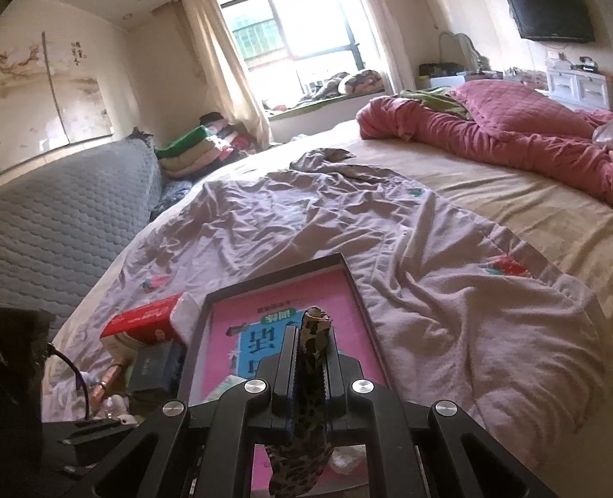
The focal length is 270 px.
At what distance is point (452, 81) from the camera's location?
2.02 metres

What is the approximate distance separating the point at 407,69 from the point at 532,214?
2.95 metres

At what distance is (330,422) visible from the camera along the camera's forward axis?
0.06m

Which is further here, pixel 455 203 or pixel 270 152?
pixel 270 152

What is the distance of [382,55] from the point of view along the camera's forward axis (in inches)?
92.91

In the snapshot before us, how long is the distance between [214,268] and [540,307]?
581 millimetres

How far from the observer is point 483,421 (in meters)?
0.16

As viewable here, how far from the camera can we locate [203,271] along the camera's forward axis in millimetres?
555

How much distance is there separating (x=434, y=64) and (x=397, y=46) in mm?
564

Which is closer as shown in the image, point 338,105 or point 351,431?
point 351,431

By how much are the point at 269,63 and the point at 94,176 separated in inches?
113.96

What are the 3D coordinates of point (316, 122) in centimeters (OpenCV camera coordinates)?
(10.7, -144.4, 281.0)

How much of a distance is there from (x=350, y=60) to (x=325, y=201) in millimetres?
3523

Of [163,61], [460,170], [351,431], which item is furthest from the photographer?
[163,61]

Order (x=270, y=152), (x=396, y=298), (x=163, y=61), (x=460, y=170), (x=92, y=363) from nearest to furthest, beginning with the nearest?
1. (x=396, y=298)
2. (x=92, y=363)
3. (x=460, y=170)
4. (x=270, y=152)
5. (x=163, y=61)

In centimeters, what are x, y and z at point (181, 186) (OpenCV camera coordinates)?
(-82.4, -42.5, 160.7)

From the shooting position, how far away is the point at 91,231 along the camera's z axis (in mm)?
879

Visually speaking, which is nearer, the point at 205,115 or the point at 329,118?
the point at 205,115

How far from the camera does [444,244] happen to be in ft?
1.17

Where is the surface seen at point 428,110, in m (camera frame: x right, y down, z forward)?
(0.453, -0.530, 0.840)

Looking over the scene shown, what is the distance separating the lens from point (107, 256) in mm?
927

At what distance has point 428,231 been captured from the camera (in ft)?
1.30

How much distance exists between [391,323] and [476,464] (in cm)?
23.2
